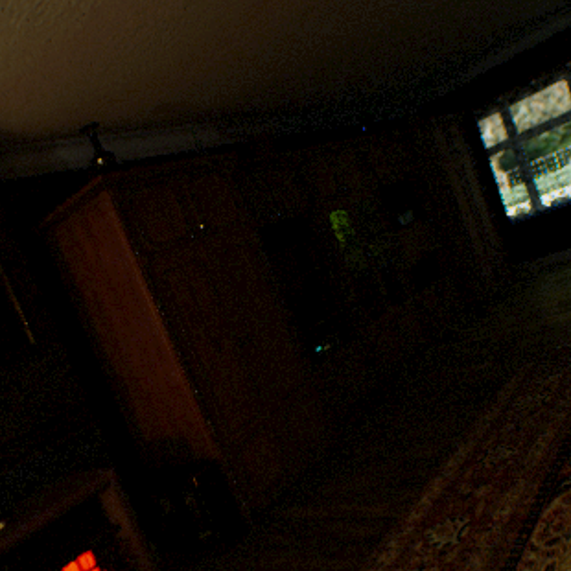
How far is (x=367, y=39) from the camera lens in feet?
19.7

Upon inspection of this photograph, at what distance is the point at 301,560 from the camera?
130 inches

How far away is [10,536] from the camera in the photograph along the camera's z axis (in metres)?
2.69

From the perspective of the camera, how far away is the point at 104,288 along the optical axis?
4094mm

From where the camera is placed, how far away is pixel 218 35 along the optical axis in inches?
167

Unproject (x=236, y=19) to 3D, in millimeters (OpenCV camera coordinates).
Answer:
(-373, -1706, 4139)

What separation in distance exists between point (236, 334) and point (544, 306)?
4.36m

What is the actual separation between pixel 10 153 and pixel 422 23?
4.16 m

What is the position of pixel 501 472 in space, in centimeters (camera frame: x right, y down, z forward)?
(120, 110, 352)

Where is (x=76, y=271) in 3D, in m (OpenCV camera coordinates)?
(-1.57, -0.09, 4.21)

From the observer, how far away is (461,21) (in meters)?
6.99

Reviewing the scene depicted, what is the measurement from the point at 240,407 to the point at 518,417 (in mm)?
1896

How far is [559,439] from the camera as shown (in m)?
3.71

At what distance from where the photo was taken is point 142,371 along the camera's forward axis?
4104 millimetres

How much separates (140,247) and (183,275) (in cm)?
39

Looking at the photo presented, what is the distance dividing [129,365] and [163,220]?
1.07 m

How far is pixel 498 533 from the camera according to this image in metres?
2.90
